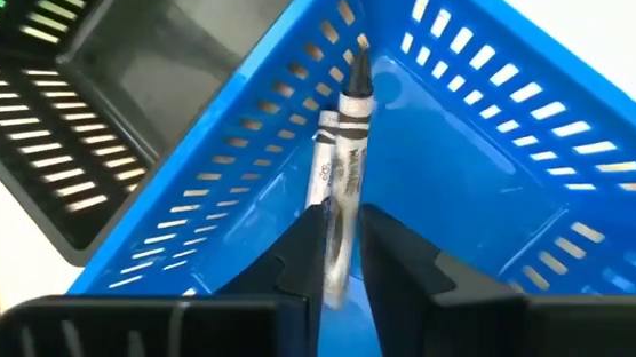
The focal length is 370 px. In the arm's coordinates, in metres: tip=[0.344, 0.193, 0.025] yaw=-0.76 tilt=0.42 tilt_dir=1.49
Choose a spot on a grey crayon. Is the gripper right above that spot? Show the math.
Grey crayon: at (354, 149)
Going straight down, the gripper lands at: (346, 217)
Error right in the image ≈ 0.003 m
Error up in the image ≈ 0.020 m
Image right, in the arm's axes = (cos(yaw), sin(yaw)) = (cos(-0.76), sin(-0.76)) = (0.725, -0.689)
Image up, in the arm's axes = (-sin(yaw), cos(yaw)) = (0.689, 0.725)
Move = error right * image right + error up * image up = 0.003 * (0.725, -0.689) + 0.020 * (0.689, 0.725) = (0.016, 0.012) m
New position = tip + move = (0.344, 0.193) + (0.016, 0.012) = (0.360, 0.205) m
Distance to move = sqrt(0.016^2 + 0.012^2) = 0.02000 m
Lined up (within 0.02 m)? 0.02000 >= 0.02, so no
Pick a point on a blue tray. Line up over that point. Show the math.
Blue tray: at (524, 167)
Going straight down, the gripper lands at: (346, 217)
Error right in the image ≈ 0.055 m
Error up in the image ≈ 0.013 m
Image right, in the arm's axes = (cos(yaw), sin(yaw)) = (cos(-0.76), sin(-0.76)) = (0.725, -0.689)
Image up, in the arm's axes = (-sin(yaw), cos(yaw)) = (0.689, 0.725)
Move = error right * image right + error up * image up = 0.055 * (0.725, -0.689) + 0.013 * (0.689, 0.725) = (0.049, -0.028) m
New position = tip + move = (0.344, 0.193) + (0.049, -0.028) = (0.393, 0.165) m
Distance to move = sqrt(0.049^2 + (-0.028)^2) = 0.056 m
Lined up already (within 0.02 m)? 0.056 >= 0.02, so no
